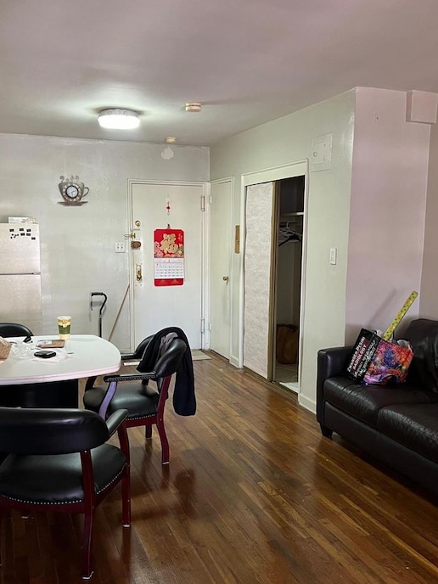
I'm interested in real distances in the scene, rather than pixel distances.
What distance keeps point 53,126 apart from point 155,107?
1.39 metres

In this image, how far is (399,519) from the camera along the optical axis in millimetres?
2689

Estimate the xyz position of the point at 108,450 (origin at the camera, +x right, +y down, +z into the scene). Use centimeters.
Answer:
(-54, 77, 248)

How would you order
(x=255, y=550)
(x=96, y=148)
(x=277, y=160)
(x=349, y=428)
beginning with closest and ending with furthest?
(x=255, y=550) → (x=349, y=428) → (x=277, y=160) → (x=96, y=148)

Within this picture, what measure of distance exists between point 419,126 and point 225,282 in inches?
107

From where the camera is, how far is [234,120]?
468cm

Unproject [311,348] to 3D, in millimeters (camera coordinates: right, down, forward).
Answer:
(779, 479, 4349)

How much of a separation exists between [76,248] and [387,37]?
402 cm

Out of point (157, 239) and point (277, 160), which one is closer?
point (277, 160)

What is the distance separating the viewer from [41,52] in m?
2.93

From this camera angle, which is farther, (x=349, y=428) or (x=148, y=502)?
(x=349, y=428)

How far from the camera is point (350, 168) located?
12.4 feet

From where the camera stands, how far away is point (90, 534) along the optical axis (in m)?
2.17

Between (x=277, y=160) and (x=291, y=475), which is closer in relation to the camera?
(x=291, y=475)

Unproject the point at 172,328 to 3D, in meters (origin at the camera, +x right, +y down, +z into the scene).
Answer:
(-0.32, 0.25, 3.49)

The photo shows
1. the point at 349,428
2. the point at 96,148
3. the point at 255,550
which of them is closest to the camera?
the point at 255,550

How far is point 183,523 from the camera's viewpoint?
2.64 metres

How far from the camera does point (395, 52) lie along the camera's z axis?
297cm

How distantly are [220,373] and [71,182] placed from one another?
8.68 feet

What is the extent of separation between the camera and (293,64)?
314 cm

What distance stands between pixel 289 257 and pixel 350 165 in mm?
2233

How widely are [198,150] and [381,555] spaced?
16.1 ft

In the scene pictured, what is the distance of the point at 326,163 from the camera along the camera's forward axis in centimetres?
404
